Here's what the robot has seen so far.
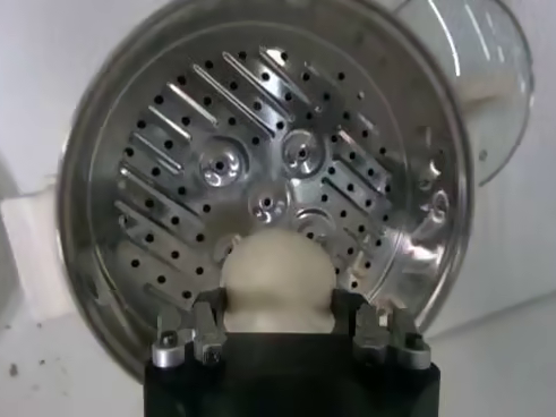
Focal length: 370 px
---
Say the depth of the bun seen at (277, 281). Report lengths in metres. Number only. 0.225
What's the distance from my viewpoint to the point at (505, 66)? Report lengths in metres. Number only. 0.556
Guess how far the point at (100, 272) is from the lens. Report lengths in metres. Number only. 0.251
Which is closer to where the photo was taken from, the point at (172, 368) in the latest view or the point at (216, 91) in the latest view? point at (172, 368) in the latest view
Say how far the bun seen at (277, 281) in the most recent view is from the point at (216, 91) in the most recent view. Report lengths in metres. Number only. 0.159
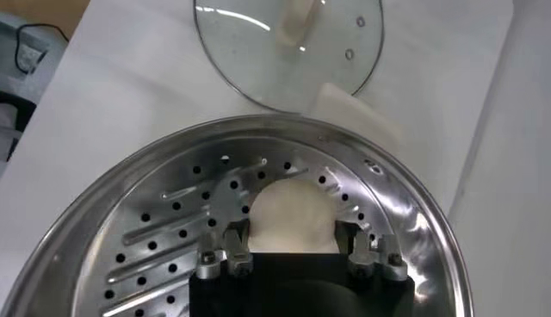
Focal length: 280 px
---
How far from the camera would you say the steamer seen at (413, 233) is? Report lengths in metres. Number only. 0.219
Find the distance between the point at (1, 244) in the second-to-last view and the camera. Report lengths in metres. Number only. 0.380
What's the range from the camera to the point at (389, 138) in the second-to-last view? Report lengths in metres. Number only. 0.349
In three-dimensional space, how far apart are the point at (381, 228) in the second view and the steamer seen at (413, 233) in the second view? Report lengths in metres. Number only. 0.042
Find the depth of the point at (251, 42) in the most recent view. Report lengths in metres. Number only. 0.391
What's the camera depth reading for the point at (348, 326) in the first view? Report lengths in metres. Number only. 0.211
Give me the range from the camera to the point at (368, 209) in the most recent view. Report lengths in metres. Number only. 0.262
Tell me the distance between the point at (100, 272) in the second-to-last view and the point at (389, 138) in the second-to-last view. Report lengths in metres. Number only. 0.270
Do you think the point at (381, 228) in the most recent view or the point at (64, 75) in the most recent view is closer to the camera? point at (381, 228) in the most recent view
